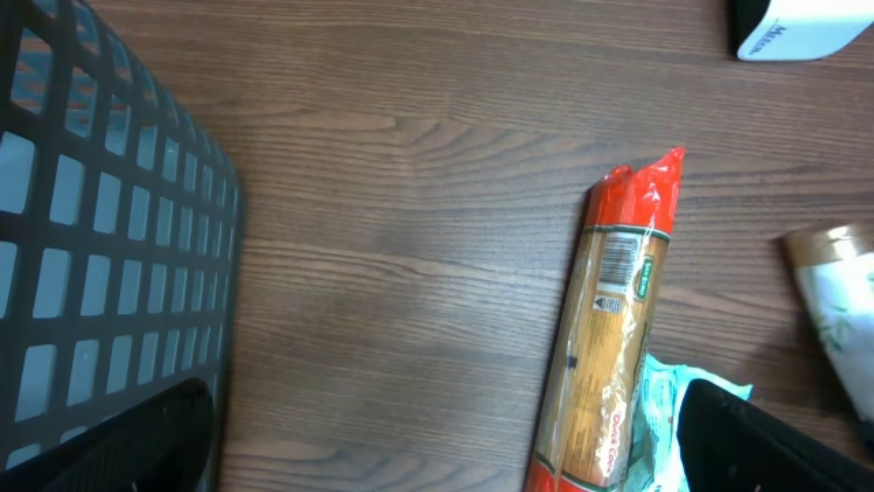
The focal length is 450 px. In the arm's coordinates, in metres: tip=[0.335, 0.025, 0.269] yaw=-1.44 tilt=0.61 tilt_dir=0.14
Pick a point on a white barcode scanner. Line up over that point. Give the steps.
White barcode scanner: at (787, 29)
Going straight down, the gripper lands at: (437, 339)
Error right in the image ≈ 0.279 m
Error up in the image ≈ 0.250 m
Image right, in the arm's axes = (cos(yaw), sin(yaw)) = (cos(-1.44), sin(-1.44)) = (0.130, -0.991)
Image up, in the arm's axes = (-sin(yaw), cos(yaw)) = (0.991, 0.130)
Move = error right · image right + error up · image up = 0.279 · (0.130, -0.991) + 0.250 · (0.991, 0.130) = (0.284, -0.244) m
New position = tip + move = (0.335, 0.025) + (0.284, -0.244) = (0.619, -0.219) m
Distance to move = √(0.284² + (-0.244)²) = 0.374 m
Lined up before moving (within 0.02 m)? 0.374 ≥ 0.02, so no
